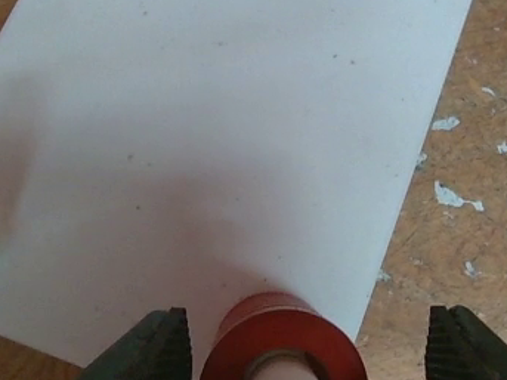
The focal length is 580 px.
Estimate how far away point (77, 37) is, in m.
0.158
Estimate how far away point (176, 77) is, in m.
0.159
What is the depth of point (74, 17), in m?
0.159
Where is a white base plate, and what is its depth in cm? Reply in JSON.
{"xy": [192, 119], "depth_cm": 15.7}
